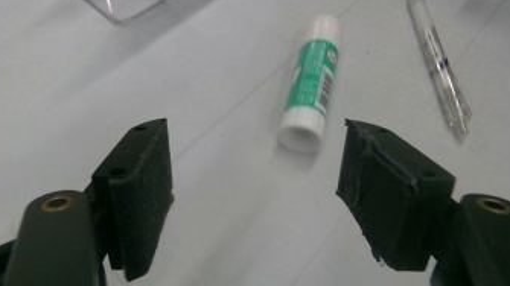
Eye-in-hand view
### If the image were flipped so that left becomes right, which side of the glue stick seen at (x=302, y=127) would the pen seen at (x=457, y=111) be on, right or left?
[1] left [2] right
1

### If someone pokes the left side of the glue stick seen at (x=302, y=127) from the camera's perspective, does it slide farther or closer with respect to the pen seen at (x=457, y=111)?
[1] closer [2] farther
1

